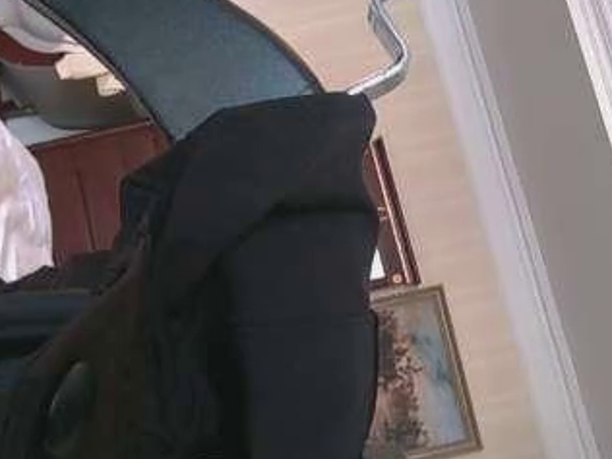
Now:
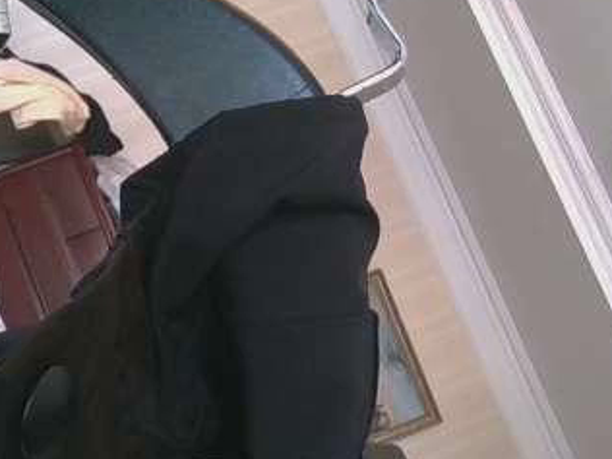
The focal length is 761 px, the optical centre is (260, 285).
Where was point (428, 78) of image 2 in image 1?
[514, 96]
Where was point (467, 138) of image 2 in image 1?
[551, 164]
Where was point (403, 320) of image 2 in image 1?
[457, 341]
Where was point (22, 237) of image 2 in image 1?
[90, 202]
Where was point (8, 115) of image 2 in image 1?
[93, 80]
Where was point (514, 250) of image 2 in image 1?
[583, 285]
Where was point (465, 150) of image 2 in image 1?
[547, 175]
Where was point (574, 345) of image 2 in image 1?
out of view
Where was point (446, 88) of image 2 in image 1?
[536, 109]
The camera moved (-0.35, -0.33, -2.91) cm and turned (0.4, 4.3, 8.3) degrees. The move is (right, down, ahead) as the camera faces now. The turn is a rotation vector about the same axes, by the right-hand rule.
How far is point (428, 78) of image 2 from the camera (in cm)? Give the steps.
Match in image 1: (514, 96)
Lens distortion: small
With the camera's turn undone = (514, 96) rotated by (-0.4, -4.3, -8.3) degrees = (423, 76)
Shift in x = 423 - 428 = -5 px, too small to triangulate
Estimated depth ≈ 364.3 cm
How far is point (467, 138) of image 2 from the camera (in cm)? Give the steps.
Match in image 1: (551, 164)
Lens distortion: small
With the camera's turn undone = (551, 164) rotated by (-0.4, -4.3, -8.3) degrees = (468, 137)
Shift in x = 468 - 467 = 1 px, too small to triangulate
Estimated depth ≈ 348.7 cm
